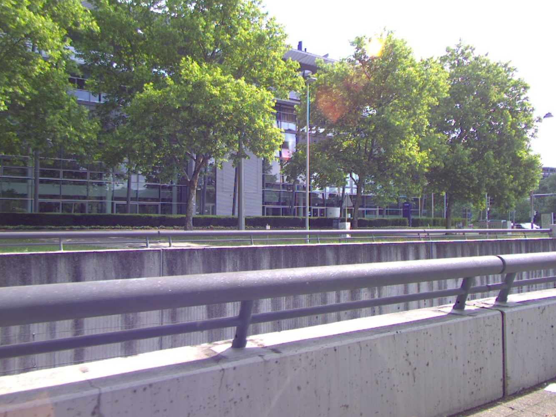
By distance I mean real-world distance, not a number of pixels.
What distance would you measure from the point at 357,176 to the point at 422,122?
6401 millimetres

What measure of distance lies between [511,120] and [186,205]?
32825mm

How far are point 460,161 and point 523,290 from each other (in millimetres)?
17782

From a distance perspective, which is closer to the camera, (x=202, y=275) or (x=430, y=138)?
(x=202, y=275)

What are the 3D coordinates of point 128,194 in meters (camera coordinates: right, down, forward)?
(-18.60, -1.73, 49.45)

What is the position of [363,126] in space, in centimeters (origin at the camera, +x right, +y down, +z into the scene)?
(603, -567, 3041)

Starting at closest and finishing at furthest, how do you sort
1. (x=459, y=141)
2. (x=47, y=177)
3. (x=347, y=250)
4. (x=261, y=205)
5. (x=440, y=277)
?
(x=347, y=250)
(x=440, y=277)
(x=47, y=177)
(x=459, y=141)
(x=261, y=205)

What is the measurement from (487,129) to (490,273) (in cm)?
2266

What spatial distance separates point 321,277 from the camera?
12.6 metres

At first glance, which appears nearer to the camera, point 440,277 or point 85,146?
point 440,277

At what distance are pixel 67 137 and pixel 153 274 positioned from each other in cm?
1170

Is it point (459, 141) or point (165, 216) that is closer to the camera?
point (165, 216)

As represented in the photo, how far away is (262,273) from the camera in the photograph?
11.3m

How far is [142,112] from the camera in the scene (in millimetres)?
20264

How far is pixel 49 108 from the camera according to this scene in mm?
18228

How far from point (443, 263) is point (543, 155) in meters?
28.5

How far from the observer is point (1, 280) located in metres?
7.71

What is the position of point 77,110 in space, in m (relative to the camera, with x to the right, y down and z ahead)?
(-9.16, -4.27, 17.91)

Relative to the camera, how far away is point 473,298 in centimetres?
1730

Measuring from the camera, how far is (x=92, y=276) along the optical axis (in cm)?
874

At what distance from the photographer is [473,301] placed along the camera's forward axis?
1729 cm

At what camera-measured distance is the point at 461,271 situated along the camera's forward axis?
55.2 feet

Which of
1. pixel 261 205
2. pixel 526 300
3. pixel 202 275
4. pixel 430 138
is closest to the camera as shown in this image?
pixel 202 275
